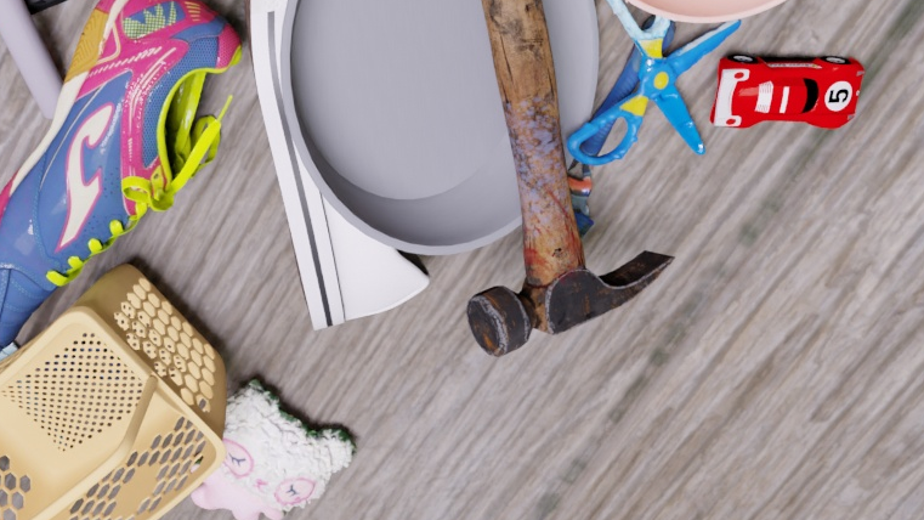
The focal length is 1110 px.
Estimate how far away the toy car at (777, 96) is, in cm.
62.2
